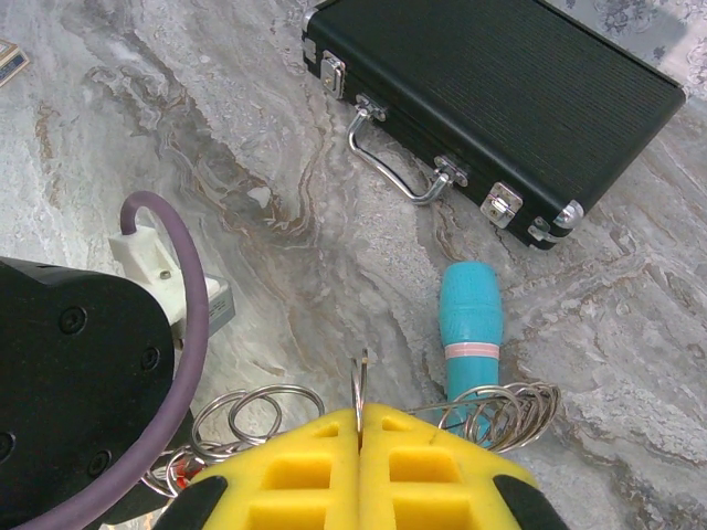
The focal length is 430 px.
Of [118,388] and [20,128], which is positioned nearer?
[118,388]

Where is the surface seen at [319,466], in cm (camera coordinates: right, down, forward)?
(-0.6, 3.4, 7.2)

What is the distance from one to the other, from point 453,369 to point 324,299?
0.109 meters

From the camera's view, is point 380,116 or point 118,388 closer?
point 118,388

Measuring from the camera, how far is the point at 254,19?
0.470 metres

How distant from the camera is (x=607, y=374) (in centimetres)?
32.5

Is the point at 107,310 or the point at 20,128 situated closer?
the point at 107,310

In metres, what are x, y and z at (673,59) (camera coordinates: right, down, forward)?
(0.352, -0.229, 0.473)

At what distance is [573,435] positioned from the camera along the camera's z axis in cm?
30.4

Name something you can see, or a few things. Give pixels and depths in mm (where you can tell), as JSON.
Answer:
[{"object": "smooth teal cylinder", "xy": [472, 325], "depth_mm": 290}, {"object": "thin silvery keyring", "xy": [359, 370]}]

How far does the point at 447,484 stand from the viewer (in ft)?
0.207

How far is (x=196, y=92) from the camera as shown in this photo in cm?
41.6

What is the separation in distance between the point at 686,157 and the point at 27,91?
64.6 cm

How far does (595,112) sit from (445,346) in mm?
237

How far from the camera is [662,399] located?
32.1 centimetres

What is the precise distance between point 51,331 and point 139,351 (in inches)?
1.05

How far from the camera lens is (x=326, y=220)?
36.5cm

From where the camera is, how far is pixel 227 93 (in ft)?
1.375
